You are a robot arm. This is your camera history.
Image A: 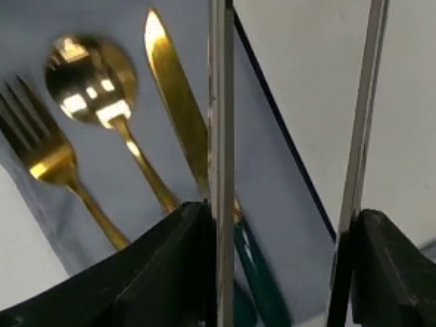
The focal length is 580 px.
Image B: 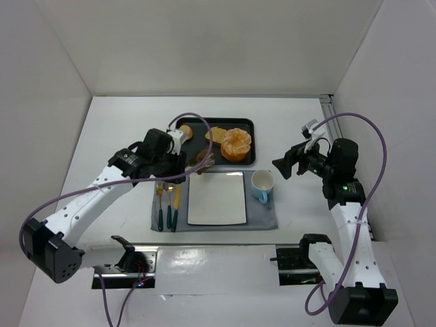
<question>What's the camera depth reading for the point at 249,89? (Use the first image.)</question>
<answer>295 mm</answer>
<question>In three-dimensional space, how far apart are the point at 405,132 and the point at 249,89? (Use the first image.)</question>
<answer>88 mm</answer>
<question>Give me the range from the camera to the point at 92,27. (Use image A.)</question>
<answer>287 mm</answer>
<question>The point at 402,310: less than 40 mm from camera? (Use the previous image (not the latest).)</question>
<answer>No</answer>
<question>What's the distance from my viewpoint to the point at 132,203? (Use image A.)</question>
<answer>314 mm</answer>
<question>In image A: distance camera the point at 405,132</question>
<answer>303 mm</answer>
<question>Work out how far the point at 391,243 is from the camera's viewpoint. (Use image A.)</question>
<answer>112 mm</answer>
